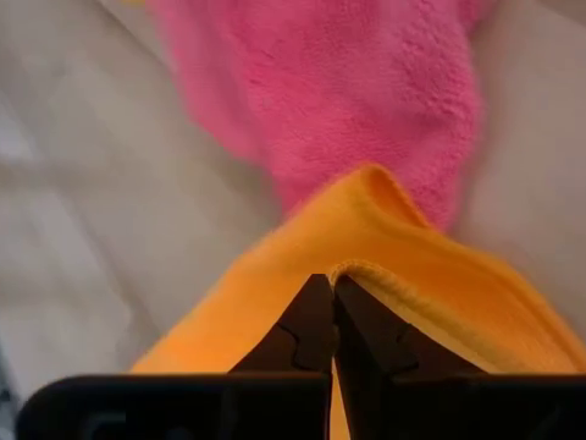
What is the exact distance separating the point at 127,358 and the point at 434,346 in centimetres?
25.0

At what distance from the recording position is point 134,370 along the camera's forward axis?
0.806ft

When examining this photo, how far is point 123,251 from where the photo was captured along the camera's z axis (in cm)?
26.4

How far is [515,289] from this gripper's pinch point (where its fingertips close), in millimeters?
64

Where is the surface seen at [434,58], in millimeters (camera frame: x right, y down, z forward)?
(48, -55, 132)

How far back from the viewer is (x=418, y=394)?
50mm

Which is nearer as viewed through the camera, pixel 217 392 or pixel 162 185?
pixel 217 392

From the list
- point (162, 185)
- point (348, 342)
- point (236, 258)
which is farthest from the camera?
point (162, 185)

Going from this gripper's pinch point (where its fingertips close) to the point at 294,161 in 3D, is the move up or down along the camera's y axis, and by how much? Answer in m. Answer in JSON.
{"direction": "up", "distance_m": 0.043}

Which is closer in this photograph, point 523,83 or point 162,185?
point 523,83

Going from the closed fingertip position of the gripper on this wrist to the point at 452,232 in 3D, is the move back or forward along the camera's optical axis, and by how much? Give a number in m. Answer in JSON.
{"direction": "forward", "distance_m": 0.036}

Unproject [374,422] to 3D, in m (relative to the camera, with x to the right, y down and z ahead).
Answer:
(0.014, 0.035, 0.067)

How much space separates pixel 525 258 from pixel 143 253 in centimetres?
21.3

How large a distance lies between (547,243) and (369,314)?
8.6cm

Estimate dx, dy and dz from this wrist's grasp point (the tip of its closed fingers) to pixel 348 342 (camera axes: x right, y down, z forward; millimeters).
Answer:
(0, 7, -27)

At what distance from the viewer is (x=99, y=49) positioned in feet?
0.922

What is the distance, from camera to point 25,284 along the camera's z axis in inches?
13.86

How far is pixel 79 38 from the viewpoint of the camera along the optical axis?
0.298m

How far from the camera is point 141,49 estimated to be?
0.253m

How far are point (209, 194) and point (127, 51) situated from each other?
125 mm

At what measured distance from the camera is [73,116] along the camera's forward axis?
0.302 metres

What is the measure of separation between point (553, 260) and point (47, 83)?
1.236 ft

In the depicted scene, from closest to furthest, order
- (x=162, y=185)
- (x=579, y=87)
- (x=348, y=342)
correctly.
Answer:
(x=348, y=342)
(x=579, y=87)
(x=162, y=185)

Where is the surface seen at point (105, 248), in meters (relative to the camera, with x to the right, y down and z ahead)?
(-0.132, 0.020, 0.277)

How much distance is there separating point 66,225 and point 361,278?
27.2 centimetres

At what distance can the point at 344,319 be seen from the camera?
0.271 feet

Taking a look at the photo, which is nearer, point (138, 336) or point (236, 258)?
point (236, 258)
